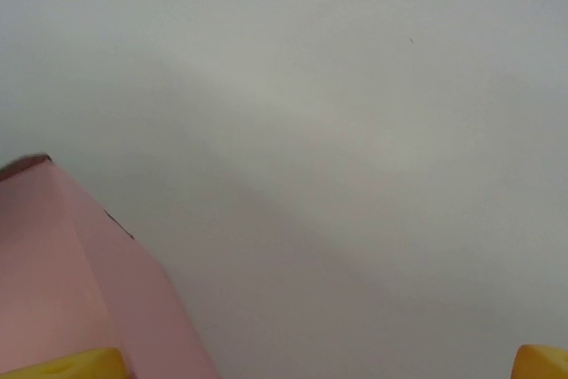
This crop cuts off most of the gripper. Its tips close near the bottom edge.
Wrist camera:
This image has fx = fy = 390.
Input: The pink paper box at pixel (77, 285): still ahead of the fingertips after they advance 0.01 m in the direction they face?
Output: yes
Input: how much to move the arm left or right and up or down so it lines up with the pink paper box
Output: left 0.069 m and up 0.008 m
